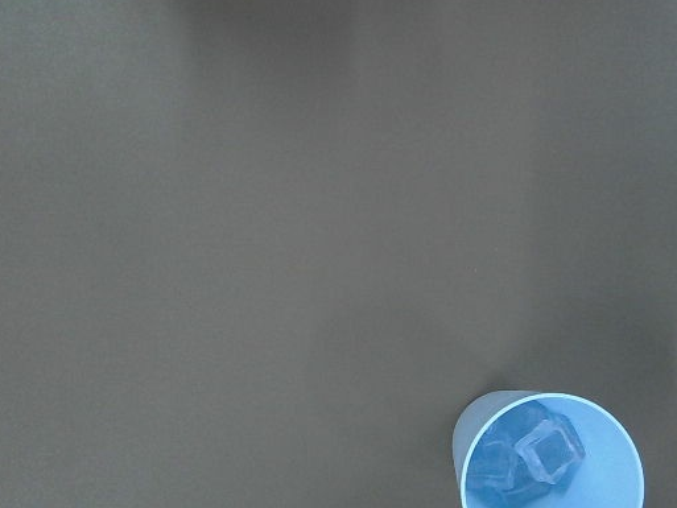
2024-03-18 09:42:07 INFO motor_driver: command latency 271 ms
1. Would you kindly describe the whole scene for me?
A plain grey surface fills most of the view, with soft shadows across it. Near the bottom right corner is a light blue cup with several clear cubes inside that look like ice, and its lower edge is cut off by the frame.
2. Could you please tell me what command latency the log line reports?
The log line reports a command latency of 271 ms.
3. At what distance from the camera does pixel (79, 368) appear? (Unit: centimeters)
roughly 33.6 centimeters
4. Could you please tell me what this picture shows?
The picture shows a light blue cup holding clear, ice-like cubes on a plain grey surface.
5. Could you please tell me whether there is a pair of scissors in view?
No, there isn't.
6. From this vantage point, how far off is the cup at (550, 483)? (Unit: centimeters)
roughly 29.8 centimeters
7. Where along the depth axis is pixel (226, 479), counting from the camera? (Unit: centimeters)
roughly 32.9 centimeters
